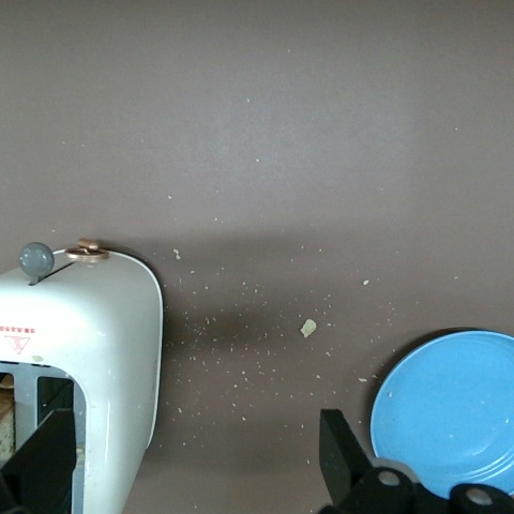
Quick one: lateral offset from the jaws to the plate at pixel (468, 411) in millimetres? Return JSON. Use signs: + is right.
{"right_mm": 271}
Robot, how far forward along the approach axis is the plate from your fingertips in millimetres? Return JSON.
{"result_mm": 269}
